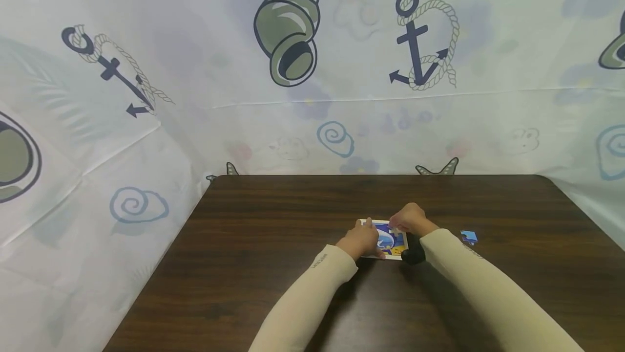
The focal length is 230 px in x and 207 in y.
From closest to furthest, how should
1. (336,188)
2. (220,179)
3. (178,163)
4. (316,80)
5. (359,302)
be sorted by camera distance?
1. (359,302)
2. (316,80)
3. (178,163)
4. (336,188)
5. (220,179)

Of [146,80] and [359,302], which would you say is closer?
[359,302]

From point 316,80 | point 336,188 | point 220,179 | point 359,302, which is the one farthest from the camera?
point 220,179

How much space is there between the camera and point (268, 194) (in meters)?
0.709

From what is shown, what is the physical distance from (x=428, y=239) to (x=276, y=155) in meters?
0.480

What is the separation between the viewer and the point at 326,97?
0.566m

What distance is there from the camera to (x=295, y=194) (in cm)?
69.4

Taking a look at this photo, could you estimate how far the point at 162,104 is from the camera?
58.0cm

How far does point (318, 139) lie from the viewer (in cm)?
65.8

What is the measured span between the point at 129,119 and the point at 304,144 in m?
0.396

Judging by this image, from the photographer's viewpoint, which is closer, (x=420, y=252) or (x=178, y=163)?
(x=420, y=252)

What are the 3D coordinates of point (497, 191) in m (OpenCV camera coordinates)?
(0.499, 0.045, 0.659)

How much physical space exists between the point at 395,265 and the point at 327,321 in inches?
7.33

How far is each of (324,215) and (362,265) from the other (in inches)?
6.56

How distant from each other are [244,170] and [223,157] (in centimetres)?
7.6

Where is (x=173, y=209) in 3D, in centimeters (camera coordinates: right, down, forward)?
(-37.1, 9.4, 59.6)

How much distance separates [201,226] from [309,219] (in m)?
0.283

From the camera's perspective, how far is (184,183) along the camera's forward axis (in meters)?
0.617

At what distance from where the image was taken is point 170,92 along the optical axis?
578mm

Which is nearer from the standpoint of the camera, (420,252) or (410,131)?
(420,252)

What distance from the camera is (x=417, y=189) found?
68.1cm

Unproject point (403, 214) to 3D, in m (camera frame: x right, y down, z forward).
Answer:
(0.173, 0.087, 0.483)

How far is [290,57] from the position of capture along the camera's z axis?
506 millimetres
